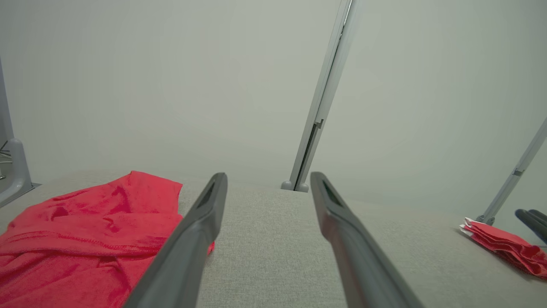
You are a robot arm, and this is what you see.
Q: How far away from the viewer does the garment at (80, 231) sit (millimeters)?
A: 189 mm
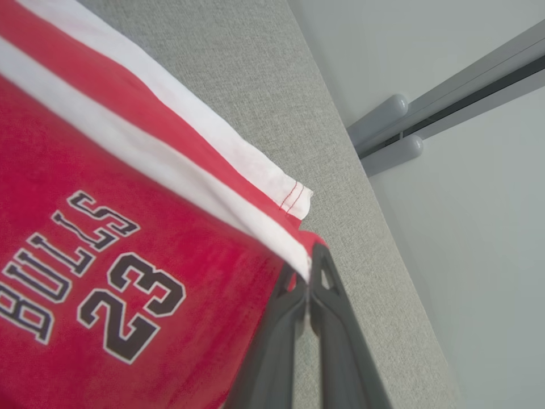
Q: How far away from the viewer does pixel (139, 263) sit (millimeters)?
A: 123 mm
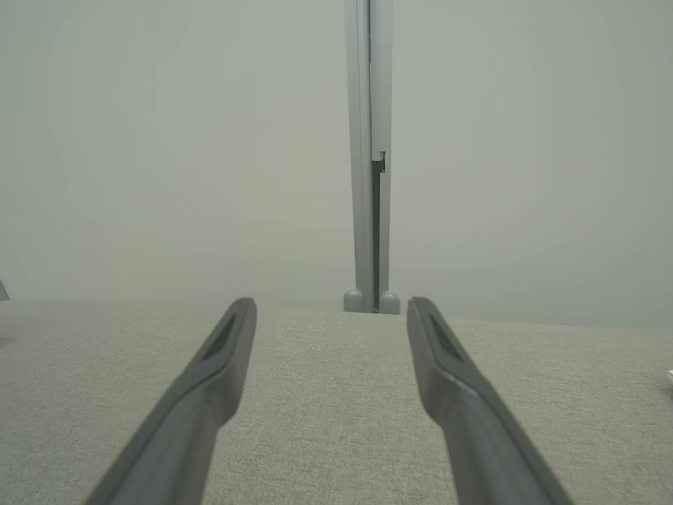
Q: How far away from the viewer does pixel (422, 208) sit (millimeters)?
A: 655 mm
